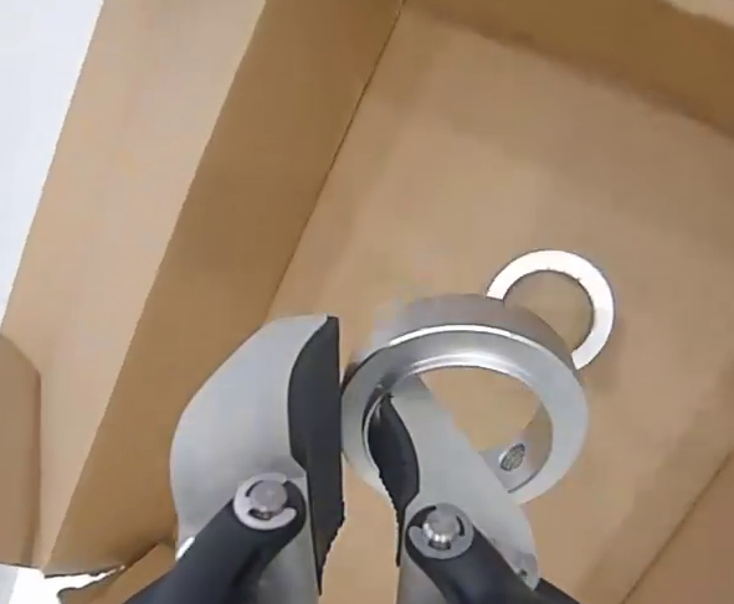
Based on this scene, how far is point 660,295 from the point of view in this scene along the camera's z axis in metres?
0.230

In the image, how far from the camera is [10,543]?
271 millimetres

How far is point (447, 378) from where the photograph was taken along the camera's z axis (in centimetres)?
25.9

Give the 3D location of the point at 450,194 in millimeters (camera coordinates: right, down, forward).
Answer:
(35, -45, 258)

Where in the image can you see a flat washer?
(552,306)

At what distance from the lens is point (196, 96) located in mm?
233

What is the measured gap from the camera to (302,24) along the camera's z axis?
23.2cm

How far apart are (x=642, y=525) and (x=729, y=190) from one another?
0.133m

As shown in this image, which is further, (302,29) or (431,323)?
(302,29)

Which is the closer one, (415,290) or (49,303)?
(415,290)

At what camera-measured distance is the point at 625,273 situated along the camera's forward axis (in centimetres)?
23.4

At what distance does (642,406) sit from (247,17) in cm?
20.8

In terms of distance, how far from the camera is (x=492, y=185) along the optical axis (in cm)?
25.2

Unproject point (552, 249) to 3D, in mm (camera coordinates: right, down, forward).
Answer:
(74, -21, 244)

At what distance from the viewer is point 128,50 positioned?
0.389 metres

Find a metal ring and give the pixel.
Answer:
(461, 401)

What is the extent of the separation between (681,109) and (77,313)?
0.322 m

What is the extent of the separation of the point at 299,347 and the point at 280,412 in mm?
16

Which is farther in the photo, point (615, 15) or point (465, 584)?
point (615, 15)
